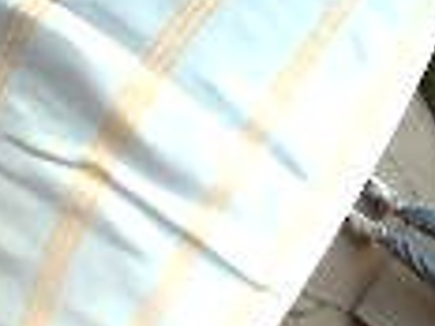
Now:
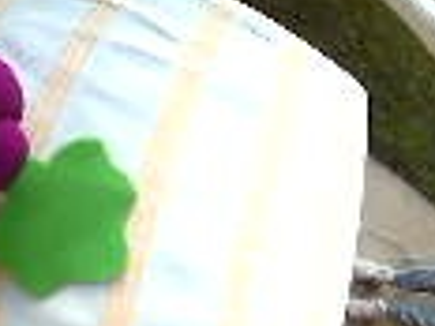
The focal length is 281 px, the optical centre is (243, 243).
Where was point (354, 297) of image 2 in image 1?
[358, 210]
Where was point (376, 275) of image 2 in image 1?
[386, 198]
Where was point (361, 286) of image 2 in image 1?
[368, 204]
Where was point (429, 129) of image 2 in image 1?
out of view
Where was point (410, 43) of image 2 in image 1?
out of view
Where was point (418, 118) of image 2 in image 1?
out of view
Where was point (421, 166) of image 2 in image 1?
out of view
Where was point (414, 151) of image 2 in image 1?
out of view
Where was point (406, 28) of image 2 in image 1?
out of view
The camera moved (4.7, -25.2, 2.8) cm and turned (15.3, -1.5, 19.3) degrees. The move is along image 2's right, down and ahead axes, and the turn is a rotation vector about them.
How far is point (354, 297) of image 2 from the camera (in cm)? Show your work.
Match in image 1: (358, 210)
Lens distortion: too large to triangulate
Estimated depth ≈ 127.4 cm
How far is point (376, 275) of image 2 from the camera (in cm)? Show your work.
Match in image 1: (386, 198)
Lens distortion: too large to triangulate
Estimated depth ≈ 124.8 cm
